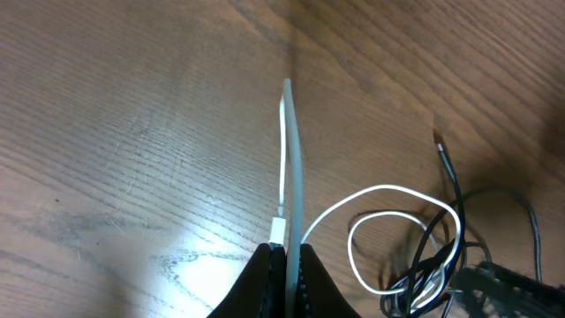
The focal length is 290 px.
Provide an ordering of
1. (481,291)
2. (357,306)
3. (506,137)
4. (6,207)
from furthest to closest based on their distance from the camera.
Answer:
1. (357,306)
2. (506,137)
3. (6,207)
4. (481,291)

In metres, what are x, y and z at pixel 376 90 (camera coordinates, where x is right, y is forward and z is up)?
(0.078, 0.245, 0.059)

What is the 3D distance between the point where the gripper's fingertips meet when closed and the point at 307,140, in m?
0.162

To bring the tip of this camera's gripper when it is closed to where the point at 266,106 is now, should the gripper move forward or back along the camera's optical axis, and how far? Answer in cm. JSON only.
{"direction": "forward", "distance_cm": 14.1}

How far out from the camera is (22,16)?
7.81 inches

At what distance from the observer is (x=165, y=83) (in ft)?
0.727

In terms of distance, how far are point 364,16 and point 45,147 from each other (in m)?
0.272

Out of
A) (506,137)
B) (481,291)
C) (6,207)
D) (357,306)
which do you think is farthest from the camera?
(357,306)

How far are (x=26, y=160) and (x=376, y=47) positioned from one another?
0.964 ft

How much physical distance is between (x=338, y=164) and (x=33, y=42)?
0.251m

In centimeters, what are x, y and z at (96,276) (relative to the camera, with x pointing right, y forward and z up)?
(-17.0, 25.6, -10.5)

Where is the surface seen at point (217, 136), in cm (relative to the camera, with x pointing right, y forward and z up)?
(-5.6, 23.7, 1.9)

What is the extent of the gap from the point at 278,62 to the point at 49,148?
0.192 meters

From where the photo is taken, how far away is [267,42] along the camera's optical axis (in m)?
0.224

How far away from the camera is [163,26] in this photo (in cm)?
21.1

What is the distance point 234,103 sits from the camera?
23.2 cm

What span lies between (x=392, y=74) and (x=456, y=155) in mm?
103

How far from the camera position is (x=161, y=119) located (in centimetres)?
22.8

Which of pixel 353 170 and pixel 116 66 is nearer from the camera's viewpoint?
pixel 116 66

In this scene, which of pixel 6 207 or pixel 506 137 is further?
pixel 506 137

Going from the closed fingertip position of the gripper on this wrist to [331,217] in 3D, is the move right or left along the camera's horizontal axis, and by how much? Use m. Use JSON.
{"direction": "right", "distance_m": 0.045}

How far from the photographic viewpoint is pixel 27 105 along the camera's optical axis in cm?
21.3

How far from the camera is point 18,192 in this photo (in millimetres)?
228

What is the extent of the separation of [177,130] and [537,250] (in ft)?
1.290

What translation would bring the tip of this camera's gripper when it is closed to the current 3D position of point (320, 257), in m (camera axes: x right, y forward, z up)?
(0.035, 0.185, -0.062)

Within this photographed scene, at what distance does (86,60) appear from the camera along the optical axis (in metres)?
0.210
